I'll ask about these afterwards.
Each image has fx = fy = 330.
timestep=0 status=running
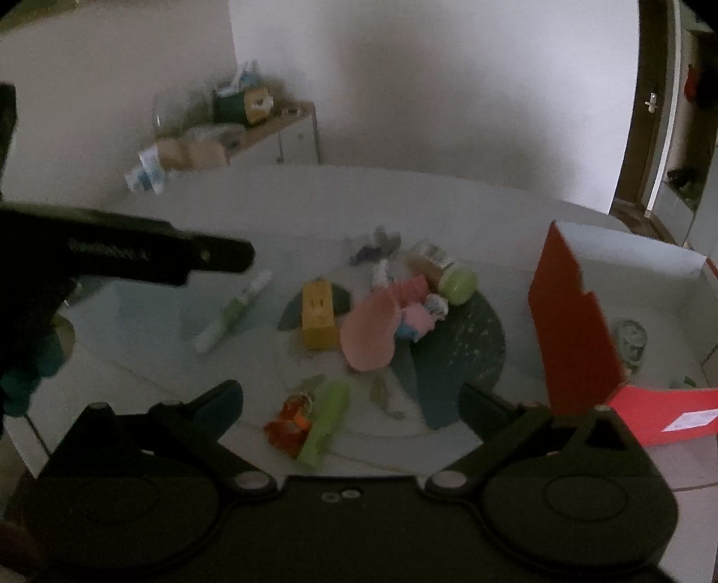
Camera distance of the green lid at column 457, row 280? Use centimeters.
approx. 35.0 centimetres

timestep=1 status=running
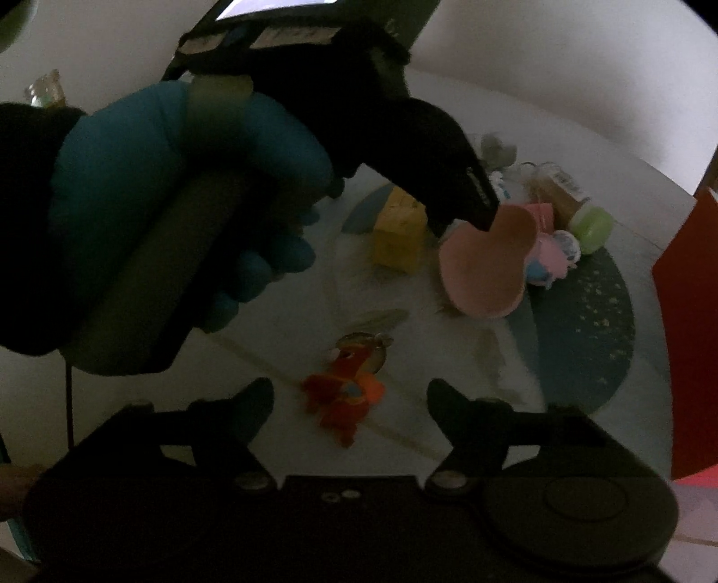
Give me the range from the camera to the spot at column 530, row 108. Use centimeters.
approx. 43.7 centimetres

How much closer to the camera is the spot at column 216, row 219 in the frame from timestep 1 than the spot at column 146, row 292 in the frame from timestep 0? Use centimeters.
34.4 centimetres

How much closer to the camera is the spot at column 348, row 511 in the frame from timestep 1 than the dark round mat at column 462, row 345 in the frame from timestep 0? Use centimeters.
28.4 centimetres

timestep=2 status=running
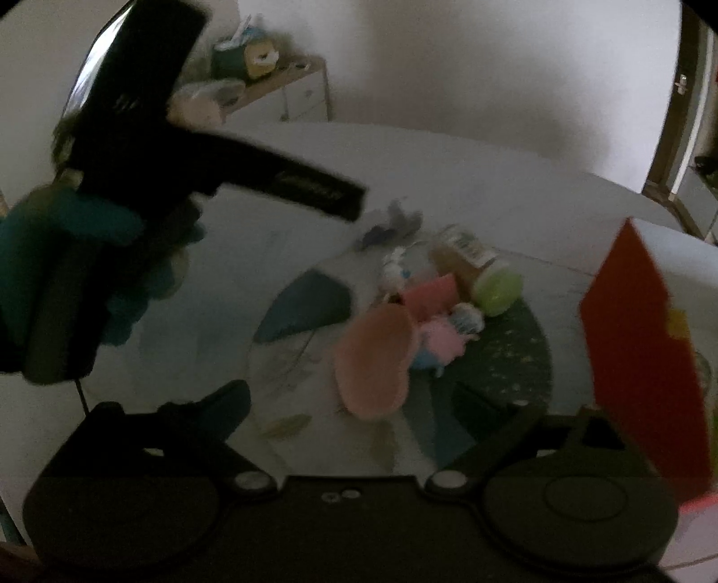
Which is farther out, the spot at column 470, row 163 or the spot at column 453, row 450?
the spot at column 470, row 163

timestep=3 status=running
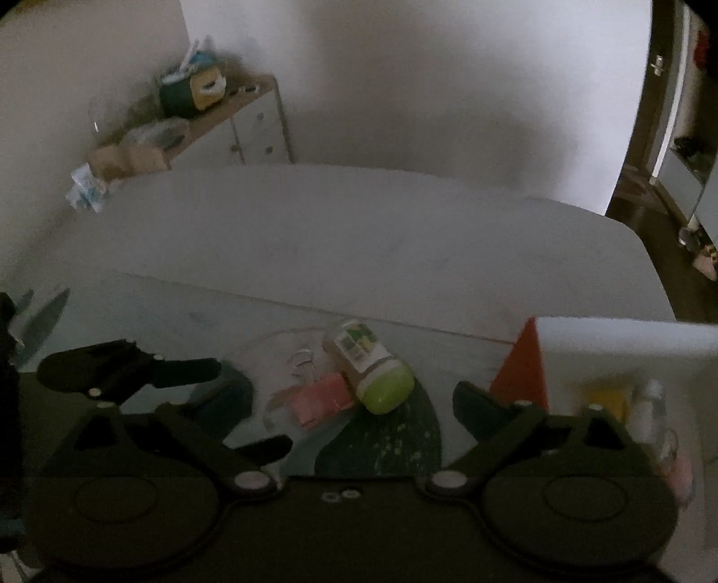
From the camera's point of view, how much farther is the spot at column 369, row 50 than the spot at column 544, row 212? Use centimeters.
approx. 41.9 centimetres

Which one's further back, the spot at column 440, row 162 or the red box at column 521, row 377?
the spot at column 440, row 162

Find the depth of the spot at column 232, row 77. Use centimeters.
approx. 100.7 centimetres

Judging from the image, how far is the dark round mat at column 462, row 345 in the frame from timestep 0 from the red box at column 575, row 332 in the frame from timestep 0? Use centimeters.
approx. 12.1 centimetres

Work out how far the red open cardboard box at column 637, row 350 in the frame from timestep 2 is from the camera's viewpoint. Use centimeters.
approx. 16.7 centimetres

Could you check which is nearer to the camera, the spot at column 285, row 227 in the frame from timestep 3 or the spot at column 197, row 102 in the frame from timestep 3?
the spot at column 285, row 227 in the frame from timestep 3

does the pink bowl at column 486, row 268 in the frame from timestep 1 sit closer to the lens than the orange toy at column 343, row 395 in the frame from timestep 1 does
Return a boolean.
false

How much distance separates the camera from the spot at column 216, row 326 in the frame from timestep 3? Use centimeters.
approx. 35.8 centimetres

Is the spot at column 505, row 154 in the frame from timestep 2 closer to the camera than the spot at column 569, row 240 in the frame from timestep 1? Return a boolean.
false

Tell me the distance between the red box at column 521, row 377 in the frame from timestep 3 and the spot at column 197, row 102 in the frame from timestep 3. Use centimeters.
approx. 108.4 centimetres

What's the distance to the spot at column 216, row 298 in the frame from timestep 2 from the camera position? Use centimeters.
approx. 30.9 centimetres

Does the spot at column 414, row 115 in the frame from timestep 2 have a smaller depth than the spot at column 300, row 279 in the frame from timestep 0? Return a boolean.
false

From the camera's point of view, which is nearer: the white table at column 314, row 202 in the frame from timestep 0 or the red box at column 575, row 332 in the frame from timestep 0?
the red box

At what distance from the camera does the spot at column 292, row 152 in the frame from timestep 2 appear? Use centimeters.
approx. 51.1 centimetres

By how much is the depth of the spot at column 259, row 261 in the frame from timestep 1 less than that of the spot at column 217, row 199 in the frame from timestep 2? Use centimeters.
31.9 centimetres

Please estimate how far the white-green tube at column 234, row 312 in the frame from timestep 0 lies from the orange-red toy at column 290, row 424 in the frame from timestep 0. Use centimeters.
approx. 16.4 centimetres

